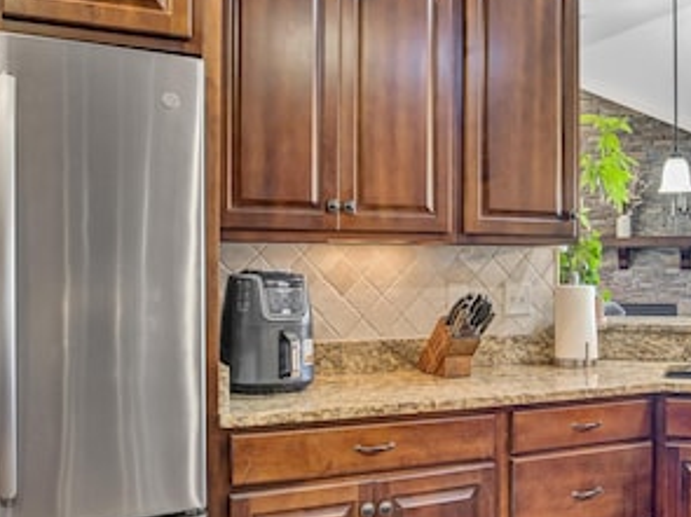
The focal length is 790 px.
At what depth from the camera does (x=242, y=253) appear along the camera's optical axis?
2.67 metres

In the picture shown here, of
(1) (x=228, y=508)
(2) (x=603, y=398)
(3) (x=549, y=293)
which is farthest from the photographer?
(3) (x=549, y=293)

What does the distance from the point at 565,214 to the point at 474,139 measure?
46 cm

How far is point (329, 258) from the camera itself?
280 cm

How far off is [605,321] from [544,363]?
13.4 inches

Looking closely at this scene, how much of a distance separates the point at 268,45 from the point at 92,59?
72 centimetres

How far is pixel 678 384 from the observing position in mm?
2498

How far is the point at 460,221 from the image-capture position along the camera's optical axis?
105 inches

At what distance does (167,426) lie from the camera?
186 centimetres

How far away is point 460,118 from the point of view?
2661mm

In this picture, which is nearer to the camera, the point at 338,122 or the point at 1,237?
the point at 1,237

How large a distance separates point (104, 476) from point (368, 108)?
1.35 meters

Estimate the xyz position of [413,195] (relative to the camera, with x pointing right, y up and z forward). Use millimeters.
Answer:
(229, 207, 2597)

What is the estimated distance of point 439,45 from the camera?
2.64 metres

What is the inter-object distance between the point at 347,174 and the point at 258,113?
33 cm

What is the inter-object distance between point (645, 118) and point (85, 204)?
7.59 m

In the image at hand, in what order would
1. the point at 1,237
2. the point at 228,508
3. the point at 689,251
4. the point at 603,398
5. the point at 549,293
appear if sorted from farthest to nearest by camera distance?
the point at 689,251 > the point at 549,293 > the point at 603,398 > the point at 228,508 > the point at 1,237

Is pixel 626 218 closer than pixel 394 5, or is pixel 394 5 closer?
pixel 394 5

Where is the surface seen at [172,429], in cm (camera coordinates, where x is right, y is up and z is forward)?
(-39, -39, 187)

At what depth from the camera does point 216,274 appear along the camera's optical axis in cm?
205

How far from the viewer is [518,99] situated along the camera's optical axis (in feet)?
8.99

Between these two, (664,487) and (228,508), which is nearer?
(228,508)

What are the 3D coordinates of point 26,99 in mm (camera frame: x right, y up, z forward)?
(-653, 331, 1771)
